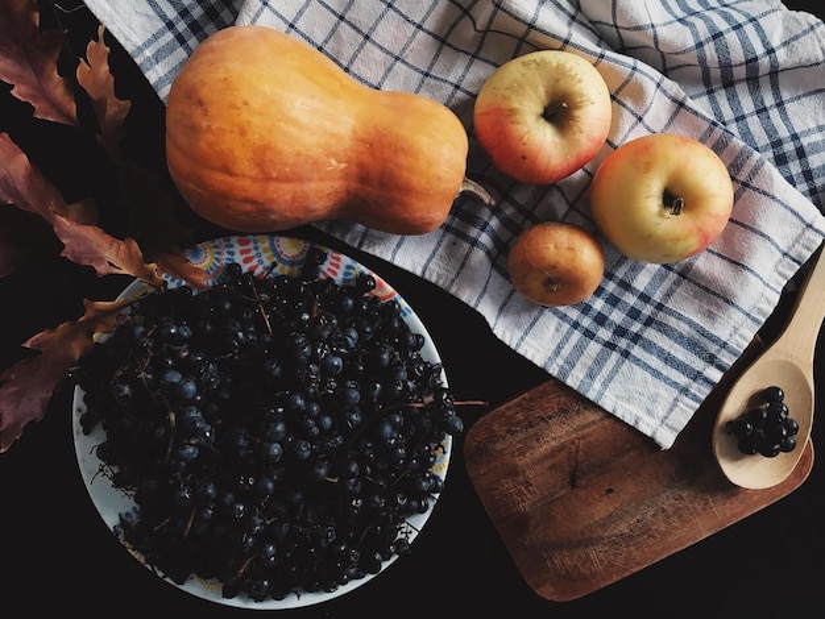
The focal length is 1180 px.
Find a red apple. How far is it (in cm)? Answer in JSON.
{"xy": [662, 198], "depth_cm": 63.9}
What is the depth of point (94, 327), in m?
0.626
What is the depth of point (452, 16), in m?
0.666
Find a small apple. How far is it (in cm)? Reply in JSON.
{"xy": [543, 116], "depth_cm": 63.7}
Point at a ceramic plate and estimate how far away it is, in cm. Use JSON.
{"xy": [255, 262], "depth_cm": 65.1}
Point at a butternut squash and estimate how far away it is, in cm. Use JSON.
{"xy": [306, 141], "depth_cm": 59.1}
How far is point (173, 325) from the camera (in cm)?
60.0
